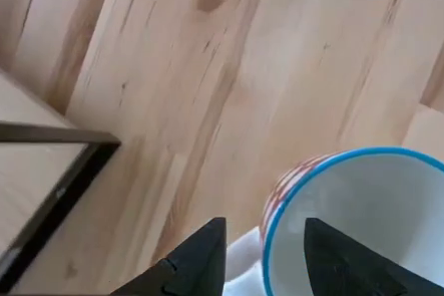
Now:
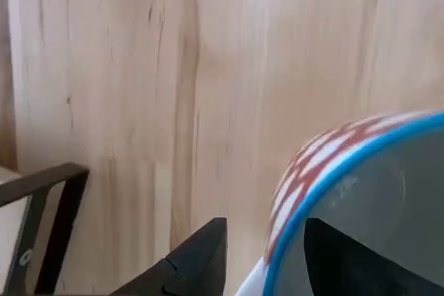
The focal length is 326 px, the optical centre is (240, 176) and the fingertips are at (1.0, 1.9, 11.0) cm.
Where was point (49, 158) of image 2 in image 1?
[92, 122]
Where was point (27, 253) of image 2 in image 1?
[62, 190]
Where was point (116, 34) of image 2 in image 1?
[177, 50]
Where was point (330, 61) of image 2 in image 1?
[323, 114]
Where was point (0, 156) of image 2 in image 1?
[53, 103]
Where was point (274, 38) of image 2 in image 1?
[289, 88]
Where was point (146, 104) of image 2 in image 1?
[183, 107]
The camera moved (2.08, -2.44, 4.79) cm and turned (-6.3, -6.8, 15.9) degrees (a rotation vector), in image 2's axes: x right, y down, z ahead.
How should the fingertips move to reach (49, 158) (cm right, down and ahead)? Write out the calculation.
Same point in image 1: (92, 122)
Lens distortion: small
With the camera's turn undone = (92, 122) rotated by (6.3, 6.8, -15.9) degrees = (120, 125)
Shift in x = 120 - 49 = 71 px
Pixels from centre = 120 - 240 = -120 px
Depth = (focal length · move right - pixels from centre · move ahead) / shift = (326 · 2.08 - (-120) · 4.79) / 71 = (678.08 - (-574.8)) / 71 = 1252.88 / 71 = 17.6 cm
Right of the camera = (x - centre x) · depth / focal length = (49 - 240) · 17.6 / 326 = -10.3 cm
Down from the camera = (y - centre y) · depth / focal length = (158 - 176) · 17.6 / 326 = -1.0 cm
Offset = (right, down, depth) - fingertips = (-10.3, -1.0, 17.6) - (1.0, 1.9, 11.0) = (-11.3, -2.9, 6.6) cm
Would closing now pinch that exact spot? no
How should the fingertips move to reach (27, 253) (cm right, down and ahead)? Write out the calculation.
Same point in image 1: (62, 190)
Lens distortion: small
With the camera's turn undone = (62, 190) rotated by (6.3, 6.8, -15.9) degrees = (115, 195)
Shift in x = 115 - 27 = 88 px
Pixels from centre = 115 - 240 = -125 px
Depth = (focal length · move right - pixels from centre · move ahead) / shift = (326 · 2.08 - (-125) · 4.79) / 88 = (678.08 - (-598.75)) / 88 = 1276.83 / 88 = 14.5 cm
Right of the camera = (x - centre x) · depth / focal length = (27 - 240) · 14.5 / 326 = -9.5 cm
Down from the camera = (y - centre y) · depth / focal length = (253 - 176) · 14.5 / 326 = 3.4 cm
Offset = (right, down, depth) - fingertips = (-9.5, 3.4, 14.5) - (1.0, 1.9, 11.0) = (-10.5, 1.5, 3.5) cm
Would closing now pinch that exact spot? no
